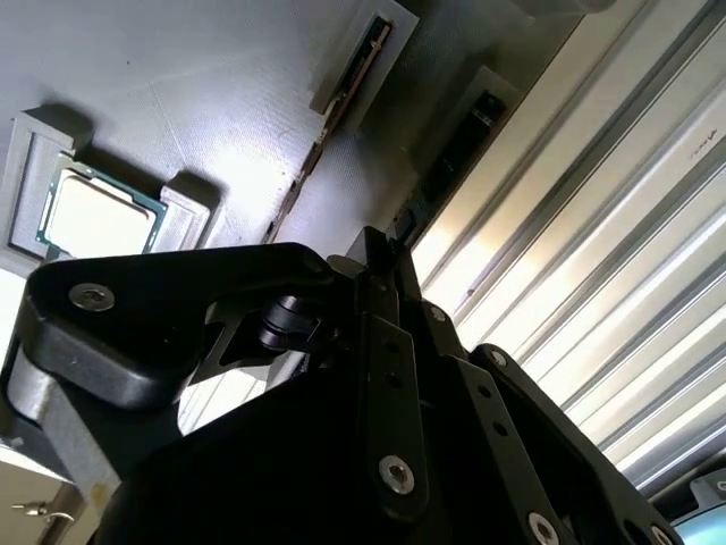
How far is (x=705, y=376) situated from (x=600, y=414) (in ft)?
0.17

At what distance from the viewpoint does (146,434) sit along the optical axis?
68mm

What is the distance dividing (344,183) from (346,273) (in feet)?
0.16

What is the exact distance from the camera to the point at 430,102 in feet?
0.48

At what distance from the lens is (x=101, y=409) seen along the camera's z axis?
68mm

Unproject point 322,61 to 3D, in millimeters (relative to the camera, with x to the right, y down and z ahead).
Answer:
(-12, -66, 140)

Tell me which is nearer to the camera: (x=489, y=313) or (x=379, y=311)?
(x=379, y=311)

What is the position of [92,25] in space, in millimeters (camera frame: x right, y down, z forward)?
(-82, -75, 135)

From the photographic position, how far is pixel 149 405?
70 millimetres

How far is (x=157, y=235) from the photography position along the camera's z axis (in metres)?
0.16

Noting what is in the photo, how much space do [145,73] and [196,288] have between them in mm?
94

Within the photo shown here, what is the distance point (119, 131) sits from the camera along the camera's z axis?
0.15 m

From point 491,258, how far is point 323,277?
0.315 feet

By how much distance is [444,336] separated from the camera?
0.11 meters

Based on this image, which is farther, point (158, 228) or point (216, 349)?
point (158, 228)

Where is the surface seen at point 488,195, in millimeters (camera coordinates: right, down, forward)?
(47, -29, 169)

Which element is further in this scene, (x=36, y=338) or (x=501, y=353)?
(x=501, y=353)

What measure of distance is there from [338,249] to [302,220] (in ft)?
0.06

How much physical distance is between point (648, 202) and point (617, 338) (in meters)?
0.07

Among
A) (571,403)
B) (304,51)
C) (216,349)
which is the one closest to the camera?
(216,349)

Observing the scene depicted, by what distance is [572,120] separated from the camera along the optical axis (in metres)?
0.16

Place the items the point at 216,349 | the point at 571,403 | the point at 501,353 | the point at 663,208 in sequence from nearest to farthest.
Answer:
the point at 216,349, the point at 501,353, the point at 663,208, the point at 571,403

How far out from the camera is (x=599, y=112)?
0.506 feet
